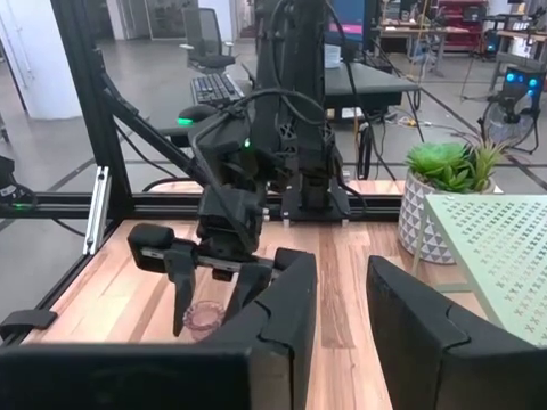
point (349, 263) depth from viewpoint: 56.8 cm
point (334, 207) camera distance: 67.6 cm
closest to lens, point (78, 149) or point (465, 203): point (465, 203)
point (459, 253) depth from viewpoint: 33.5 cm
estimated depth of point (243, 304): 37.0 cm
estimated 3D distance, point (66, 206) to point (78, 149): 287.5 cm
